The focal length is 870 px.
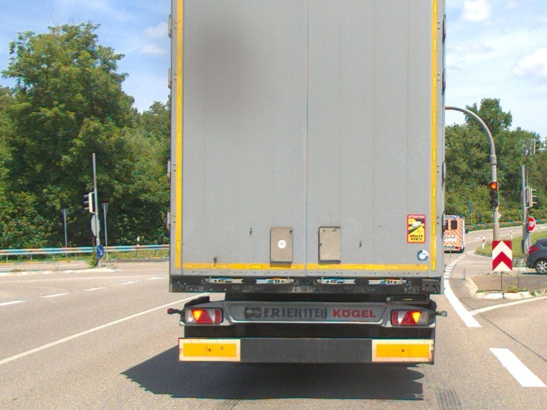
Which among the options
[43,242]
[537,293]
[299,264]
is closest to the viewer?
[299,264]

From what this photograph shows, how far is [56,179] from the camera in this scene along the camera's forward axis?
58424 mm

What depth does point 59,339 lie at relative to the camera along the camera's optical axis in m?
13.7

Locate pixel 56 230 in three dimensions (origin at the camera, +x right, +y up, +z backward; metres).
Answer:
(-13.95, -1.62, -58.53)

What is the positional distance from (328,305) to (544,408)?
4.95 metres

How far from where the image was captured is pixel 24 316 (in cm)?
1756

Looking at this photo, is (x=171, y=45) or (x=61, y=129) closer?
(x=171, y=45)

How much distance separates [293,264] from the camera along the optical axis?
7.98m

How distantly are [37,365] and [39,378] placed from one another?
40.4 inches

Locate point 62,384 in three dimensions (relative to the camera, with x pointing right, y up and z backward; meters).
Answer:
(-2.18, -1.79, -9.35)

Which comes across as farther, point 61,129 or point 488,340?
point 61,129

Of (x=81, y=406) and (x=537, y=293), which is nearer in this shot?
(x=81, y=406)

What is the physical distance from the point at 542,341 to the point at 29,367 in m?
7.09

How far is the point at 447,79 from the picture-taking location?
310 inches

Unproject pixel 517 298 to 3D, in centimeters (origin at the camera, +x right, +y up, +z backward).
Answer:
(598, -220, -2088)

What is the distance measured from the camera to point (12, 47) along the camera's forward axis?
56.7 m

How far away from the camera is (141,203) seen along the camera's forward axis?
203 ft

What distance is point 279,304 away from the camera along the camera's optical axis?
10215mm

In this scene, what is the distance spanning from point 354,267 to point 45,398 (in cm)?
324

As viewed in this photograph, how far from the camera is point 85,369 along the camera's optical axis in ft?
34.0

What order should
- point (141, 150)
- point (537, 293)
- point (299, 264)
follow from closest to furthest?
point (299, 264), point (537, 293), point (141, 150)

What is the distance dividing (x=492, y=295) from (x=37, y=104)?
43253mm

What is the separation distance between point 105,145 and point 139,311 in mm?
39966
